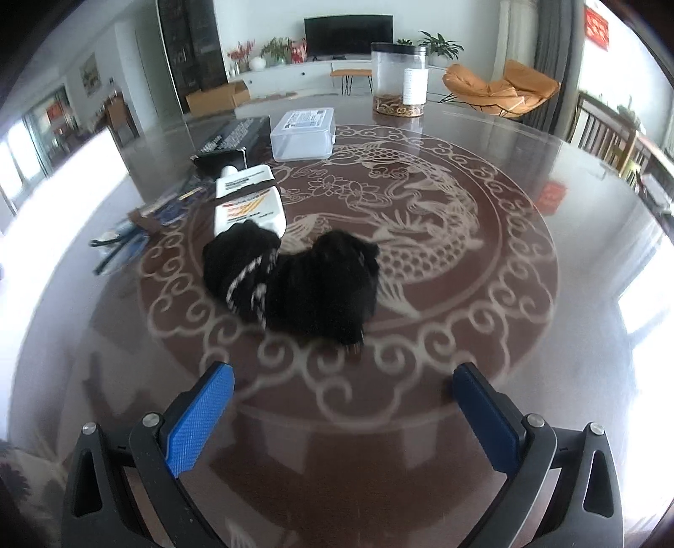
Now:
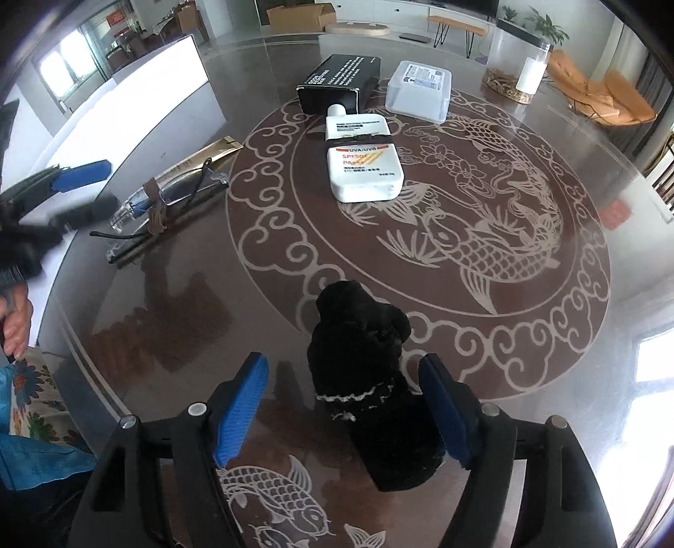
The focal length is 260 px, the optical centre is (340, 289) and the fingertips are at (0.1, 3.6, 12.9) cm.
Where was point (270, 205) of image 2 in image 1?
[172, 273]
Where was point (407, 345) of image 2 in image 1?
[316, 377]
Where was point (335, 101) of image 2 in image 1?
[227, 164]
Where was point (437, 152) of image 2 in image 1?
[325, 183]
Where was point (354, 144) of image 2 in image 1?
[239, 197]
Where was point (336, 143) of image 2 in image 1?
[223, 200]
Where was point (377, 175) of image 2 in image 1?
[257, 218]
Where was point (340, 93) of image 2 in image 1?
[230, 155]
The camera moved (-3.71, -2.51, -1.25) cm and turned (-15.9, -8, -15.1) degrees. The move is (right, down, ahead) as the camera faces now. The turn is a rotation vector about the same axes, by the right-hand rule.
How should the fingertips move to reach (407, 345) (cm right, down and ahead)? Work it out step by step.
In image 1: (316, 377)
Lens distortion: small
Corrected for the turn = (316, 377) rotated by (15.9, 8, 15.1) degrees = (341, 298)
Parallax in x = 341 − 407 = -66 px
Pixels from centre = 341 − 340 = 1 px
Depth = (focal length × move right − pixels from centre × move ahead) / parallax = (260 × (-3.71) − 1 × (-1.25)) / (-66) = (-964.6 − (-1.25)) / (-66) = -963.35 / (-66) = 14.6 cm
Right of the camera = (x − centre x) × depth / focal length = (407 − 340) × 14.6 / 260 = 3.8 cm
Down from the camera = (y − centre y) × depth / focal length = (345 − 289) × 14.6 / 260 = 3.1 cm
From the fingertips = (right, down, depth) − fingertips = (3.8, 3.1, 14.6) − (0.1, 3.6, 12.9) = (3.7, -0.5, 1.7) cm
Is that point where the fingertips would close? no
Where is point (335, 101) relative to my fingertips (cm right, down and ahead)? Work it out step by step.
In image 1: (227, 164)
Lens distortion: too large to triangulate
Estimated depth ≈ 19.0 cm
Right of the camera ≈ -0.4 cm
Down from the camera ≈ -16.9 cm
From the fingertips = (right, down, depth) − fingertips = (-0.4, -16.9, 19.0) − (0.1, 3.6, 12.9) = (-0.5, -20.5, 6.1) cm
Is that point where the fingertips would close? no
